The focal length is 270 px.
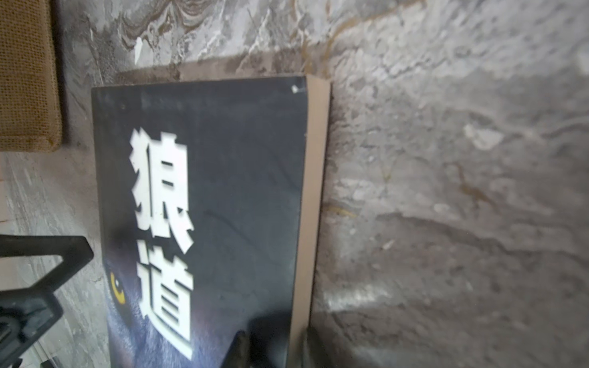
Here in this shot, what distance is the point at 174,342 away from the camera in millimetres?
121

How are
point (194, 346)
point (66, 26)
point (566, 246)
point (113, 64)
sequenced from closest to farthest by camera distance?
point (566, 246)
point (194, 346)
point (113, 64)
point (66, 26)

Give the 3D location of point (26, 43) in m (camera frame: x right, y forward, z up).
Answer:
(-0.203, 0.195, 0.099)

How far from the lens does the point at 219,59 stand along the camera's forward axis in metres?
0.107

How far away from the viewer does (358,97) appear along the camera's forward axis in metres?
0.078

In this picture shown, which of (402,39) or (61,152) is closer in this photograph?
(402,39)

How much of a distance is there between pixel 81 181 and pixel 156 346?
5.94 inches

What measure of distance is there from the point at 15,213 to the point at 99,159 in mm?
394

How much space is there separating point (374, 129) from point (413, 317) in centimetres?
4.9

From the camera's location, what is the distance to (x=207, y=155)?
94mm

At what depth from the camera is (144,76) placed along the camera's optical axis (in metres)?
0.139

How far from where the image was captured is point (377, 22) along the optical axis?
0.240 ft

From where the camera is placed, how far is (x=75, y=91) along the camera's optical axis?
19.5 centimetres

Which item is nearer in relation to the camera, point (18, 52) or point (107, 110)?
point (107, 110)

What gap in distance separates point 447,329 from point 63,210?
31.5cm

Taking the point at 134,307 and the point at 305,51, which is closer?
the point at 305,51

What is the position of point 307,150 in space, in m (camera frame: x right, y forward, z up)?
(0.003, 0.074, 0.009)

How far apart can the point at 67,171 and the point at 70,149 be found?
0.075ft

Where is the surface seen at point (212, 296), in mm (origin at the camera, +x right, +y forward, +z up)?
(-32, 101, -40)

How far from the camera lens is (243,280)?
0.296 ft

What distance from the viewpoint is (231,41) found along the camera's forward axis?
10.2cm

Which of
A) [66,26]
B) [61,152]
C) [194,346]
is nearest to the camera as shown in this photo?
[194,346]

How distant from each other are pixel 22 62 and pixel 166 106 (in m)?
0.189
